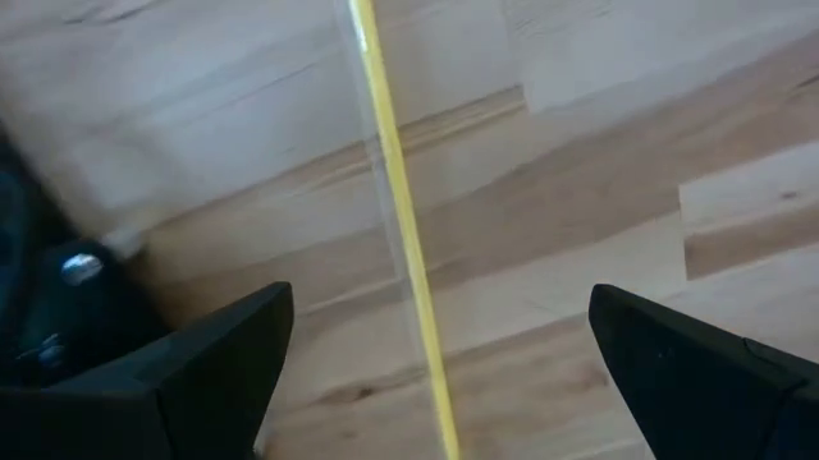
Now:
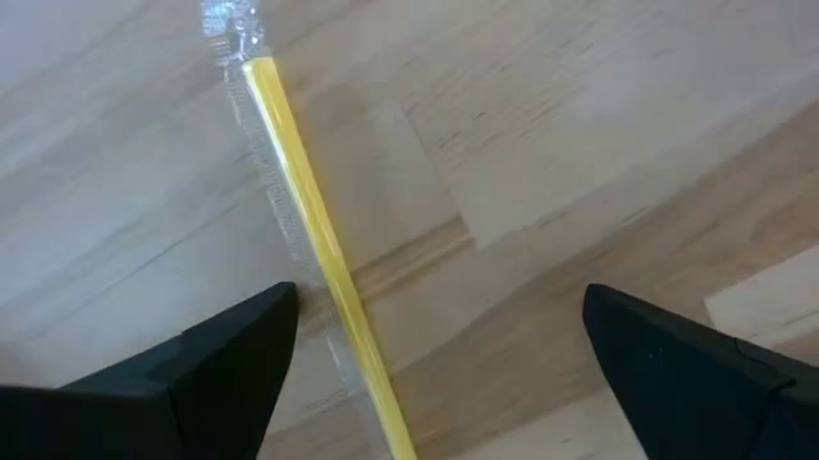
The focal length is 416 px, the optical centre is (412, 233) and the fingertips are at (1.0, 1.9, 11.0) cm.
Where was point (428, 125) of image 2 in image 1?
[515, 9]
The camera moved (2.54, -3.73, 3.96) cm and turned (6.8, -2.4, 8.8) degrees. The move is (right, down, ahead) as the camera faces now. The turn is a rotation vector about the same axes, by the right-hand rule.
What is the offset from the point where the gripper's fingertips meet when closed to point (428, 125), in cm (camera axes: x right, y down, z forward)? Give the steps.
Same point in image 1: (515, 9)
Lens distortion: small
Without the rotation = (515, 9) rotated by (-6.8, 2.4, -8.8) degrees = (497, 54)
Shift in y = 54 - 125 = -71 px
Pixels from centre = 54 - 233 = -179 px
Depth = (focal length * move down - pixels from centre * move ahead) / shift = (416 * (-3.73) - (-179) * 3.96) / (-71) = (-1551.68 - (-708.84)) / (-71) = -842.84 / (-71) = 11.9 cm
Right of the camera = (x - centre x) * depth / focal length = (428 - 412) * 11.9 / 416 = 0.5 cm
Down from the camera = (y - centre y) * depth / focal length = (125 - 233) * 11.9 / 416 = -3.1 cm
From the fingertips = (right, down, depth) - fingertips = (0.5, -3.1, 11.9) - (1.0, 1.9, 11.0) = (-0.5, -5.0, 0.9) cm
Would the fingertips close on that exact spot? no
